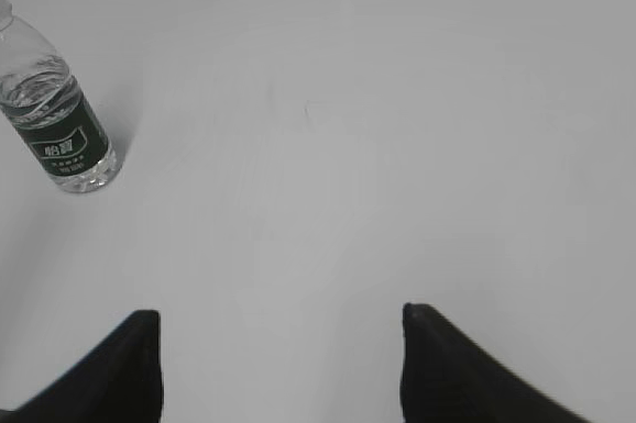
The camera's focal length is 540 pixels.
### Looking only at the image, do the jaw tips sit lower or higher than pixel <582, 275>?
Lower.

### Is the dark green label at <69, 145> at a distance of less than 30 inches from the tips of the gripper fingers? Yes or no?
Yes.

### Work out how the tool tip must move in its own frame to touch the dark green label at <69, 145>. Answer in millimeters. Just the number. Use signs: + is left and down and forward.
155, 33, 310

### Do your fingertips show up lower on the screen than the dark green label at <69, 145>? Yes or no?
Yes.

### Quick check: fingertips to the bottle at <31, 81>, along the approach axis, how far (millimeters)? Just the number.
284

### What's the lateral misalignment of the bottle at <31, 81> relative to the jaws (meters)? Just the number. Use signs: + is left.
0.164

